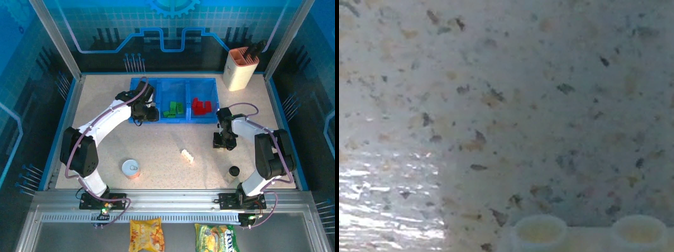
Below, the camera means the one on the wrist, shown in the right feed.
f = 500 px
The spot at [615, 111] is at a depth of 78 millimetres.
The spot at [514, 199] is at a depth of 88 millimetres.
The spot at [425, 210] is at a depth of 93 millimetres.
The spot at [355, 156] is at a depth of 91 millimetres.
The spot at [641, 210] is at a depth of 84 millimetres.
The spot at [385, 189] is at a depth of 92 millimetres.
